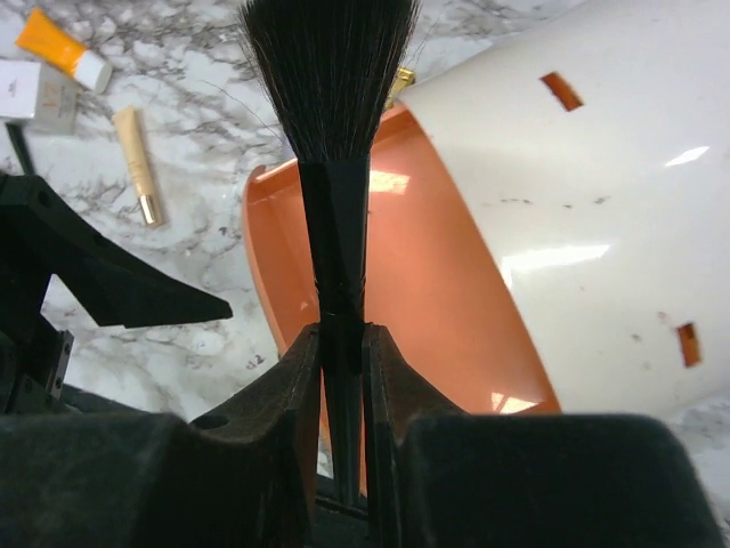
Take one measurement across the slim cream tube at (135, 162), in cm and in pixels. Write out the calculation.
Physical size ≈ 12.5 cm
Opposite edges: (122, 110), (152, 225)
Size in pixels = √((152 - 122)² + (225 - 110)²) = 119 px
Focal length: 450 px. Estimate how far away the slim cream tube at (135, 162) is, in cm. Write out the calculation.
Distance from the camera = focal length × physical size / size in pixels = 450 × 12.5 / 119 = 47.3 cm
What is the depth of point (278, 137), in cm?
44.7
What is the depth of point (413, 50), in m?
0.427
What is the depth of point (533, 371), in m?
0.243
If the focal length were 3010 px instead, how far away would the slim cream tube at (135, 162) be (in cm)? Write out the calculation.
Distance from the camera = focal length × physical size / size in pixels = 3010 × 12.5 / 119 = 316.2 cm
